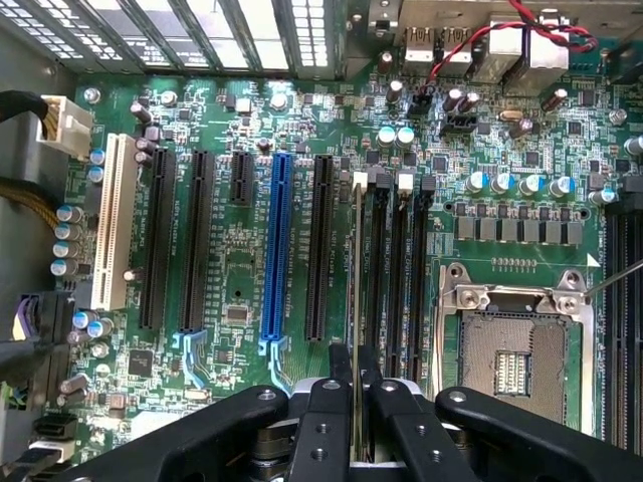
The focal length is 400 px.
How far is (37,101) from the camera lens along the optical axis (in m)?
0.164

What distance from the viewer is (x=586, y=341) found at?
0.620 feet

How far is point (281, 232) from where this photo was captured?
0.635 feet

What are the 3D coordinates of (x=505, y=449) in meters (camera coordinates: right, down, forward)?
(0.042, 0.046, 0.088)

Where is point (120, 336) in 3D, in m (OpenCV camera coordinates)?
(-0.102, 0.047, 0.200)

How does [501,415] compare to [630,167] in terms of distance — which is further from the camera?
[630,167]

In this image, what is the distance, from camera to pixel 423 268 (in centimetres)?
19.3

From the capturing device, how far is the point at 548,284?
0.193m

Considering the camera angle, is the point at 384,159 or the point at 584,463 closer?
the point at 584,463

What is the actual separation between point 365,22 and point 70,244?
0.181 m

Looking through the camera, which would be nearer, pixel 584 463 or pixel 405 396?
pixel 584 463

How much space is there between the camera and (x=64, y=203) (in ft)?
0.675

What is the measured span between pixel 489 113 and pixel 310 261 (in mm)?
118

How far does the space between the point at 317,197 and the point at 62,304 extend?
5.35 inches

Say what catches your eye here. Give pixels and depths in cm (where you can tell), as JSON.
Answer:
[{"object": "ram", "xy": [358, 291]}, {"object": "white latch", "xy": [359, 181], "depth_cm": 18.1}, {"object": "open CPU socket", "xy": [512, 362], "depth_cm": 19.0}]

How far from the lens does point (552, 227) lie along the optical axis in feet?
0.619

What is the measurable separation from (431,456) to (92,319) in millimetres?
182

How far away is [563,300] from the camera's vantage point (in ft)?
0.611
